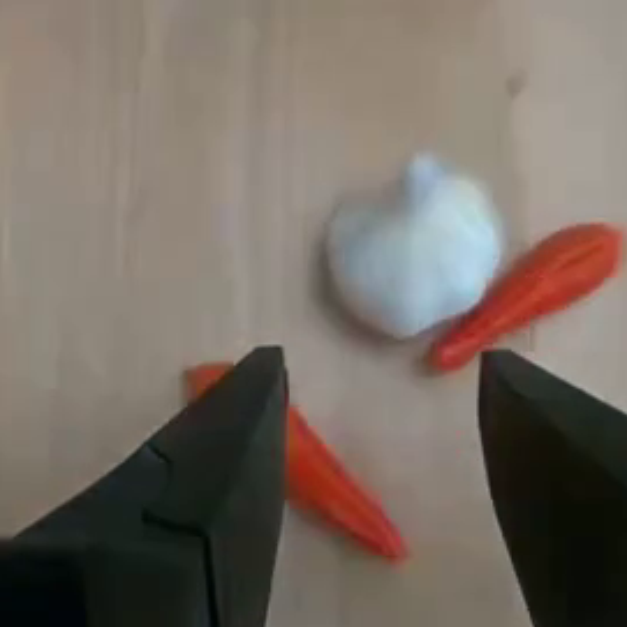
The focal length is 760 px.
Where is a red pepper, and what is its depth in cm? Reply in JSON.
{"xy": [327, 477], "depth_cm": 14.9}
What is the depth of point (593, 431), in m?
0.081
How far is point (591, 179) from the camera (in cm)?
19.1
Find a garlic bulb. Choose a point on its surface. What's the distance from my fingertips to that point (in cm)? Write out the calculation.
Where the fingertips would meet: at (383, 381), depth ≈ 10.9 cm
Garlic bulb: at (412, 251), depth ≈ 14.7 cm
Forward = object depth - fingertip depth = 14.7 - 10.9 = 3.8 cm
Right of the fingertips ≈ 0.9 cm
Down from the fingertips ≈ -1.9 cm
Total distance = √(forward² + right² + down²) = √(3.8² + 0.9² + (-1.9)²) = 4.3 cm
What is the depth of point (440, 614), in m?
0.154
